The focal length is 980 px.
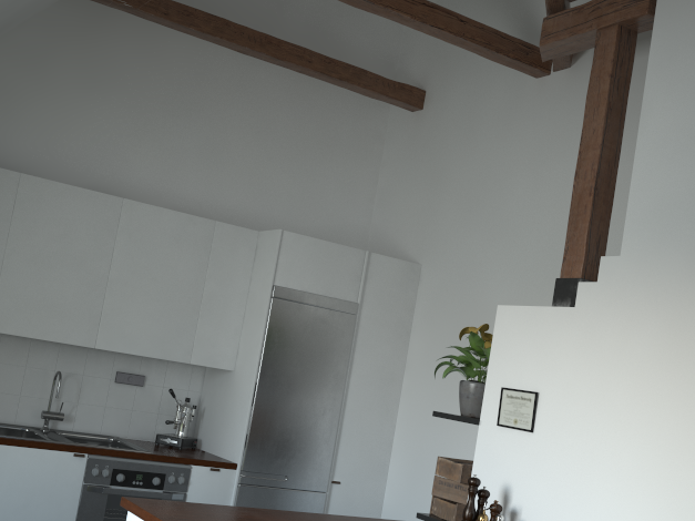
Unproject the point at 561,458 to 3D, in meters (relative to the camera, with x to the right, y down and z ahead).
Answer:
(0.92, 0.85, 4.20)

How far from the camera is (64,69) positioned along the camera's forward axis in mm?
6170

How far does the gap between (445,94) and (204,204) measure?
71.0 inches

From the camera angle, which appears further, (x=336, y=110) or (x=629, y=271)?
(x=336, y=110)

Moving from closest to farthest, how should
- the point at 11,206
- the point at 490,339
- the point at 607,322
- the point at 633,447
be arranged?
the point at 633,447, the point at 607,322, the point at 490,339, the point at 11,206

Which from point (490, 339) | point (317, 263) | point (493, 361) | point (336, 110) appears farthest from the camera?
point (336, 110)

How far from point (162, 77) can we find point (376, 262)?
1850 millimetres

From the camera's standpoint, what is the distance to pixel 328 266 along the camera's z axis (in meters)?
6.22

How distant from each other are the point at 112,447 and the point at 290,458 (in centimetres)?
110

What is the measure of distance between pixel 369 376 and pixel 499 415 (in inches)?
73.2

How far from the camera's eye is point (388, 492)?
637cm

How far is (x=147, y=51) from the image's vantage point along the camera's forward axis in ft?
21.1

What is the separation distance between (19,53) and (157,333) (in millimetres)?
1893

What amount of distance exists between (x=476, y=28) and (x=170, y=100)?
2.13 meters

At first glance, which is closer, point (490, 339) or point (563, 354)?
point (563, 354)

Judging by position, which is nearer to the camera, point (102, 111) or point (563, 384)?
point (563, 384)

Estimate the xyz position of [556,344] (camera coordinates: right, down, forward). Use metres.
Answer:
(0.94, 0.37, 4.37)

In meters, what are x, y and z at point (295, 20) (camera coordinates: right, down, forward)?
(-0.37, -1.69, 6.99)

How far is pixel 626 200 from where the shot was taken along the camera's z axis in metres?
5.09

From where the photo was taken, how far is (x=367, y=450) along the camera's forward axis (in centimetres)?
634

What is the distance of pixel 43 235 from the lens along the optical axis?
562cm

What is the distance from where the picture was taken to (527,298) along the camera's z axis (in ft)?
18.4

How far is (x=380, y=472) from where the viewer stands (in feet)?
21.0
